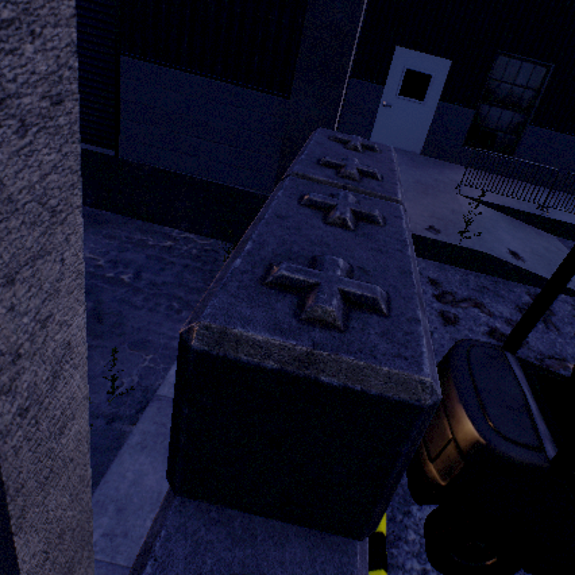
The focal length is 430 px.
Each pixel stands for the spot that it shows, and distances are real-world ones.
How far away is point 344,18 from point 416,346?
505 cm

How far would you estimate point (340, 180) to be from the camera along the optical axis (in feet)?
10.9

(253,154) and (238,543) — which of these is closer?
(238,543)

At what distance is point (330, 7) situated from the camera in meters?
5.16

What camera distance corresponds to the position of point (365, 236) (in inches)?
98.4

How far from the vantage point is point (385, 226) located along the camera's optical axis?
2703mm

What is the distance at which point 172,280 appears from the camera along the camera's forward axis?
21.7 feet

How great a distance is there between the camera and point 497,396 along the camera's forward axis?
260 centimetres

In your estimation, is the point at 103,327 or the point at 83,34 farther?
the point at 83,34

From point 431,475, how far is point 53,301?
2505mm

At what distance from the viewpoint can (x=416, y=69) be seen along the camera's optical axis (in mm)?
10660

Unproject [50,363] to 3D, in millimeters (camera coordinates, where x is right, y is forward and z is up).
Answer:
(-439, 870, -138)

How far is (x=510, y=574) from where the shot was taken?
2.74 m

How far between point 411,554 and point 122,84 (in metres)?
6.67

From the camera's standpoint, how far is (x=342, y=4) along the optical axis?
201 inches

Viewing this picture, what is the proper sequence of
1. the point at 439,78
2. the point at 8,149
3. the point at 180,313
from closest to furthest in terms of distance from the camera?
the point at 8,149 → the point at 180,313 → the point at 439,78

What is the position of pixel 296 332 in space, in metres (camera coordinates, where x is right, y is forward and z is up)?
(0.04, 1.64, -0.16)

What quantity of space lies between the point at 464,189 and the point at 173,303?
23.2ft

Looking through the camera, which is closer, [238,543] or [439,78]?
[238,543]

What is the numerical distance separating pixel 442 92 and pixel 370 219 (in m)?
9.99

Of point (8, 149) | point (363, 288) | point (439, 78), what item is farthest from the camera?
point (439, 78)

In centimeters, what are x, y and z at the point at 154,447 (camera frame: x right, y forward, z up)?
(-97, 342, -117)

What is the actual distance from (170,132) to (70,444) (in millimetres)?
6284
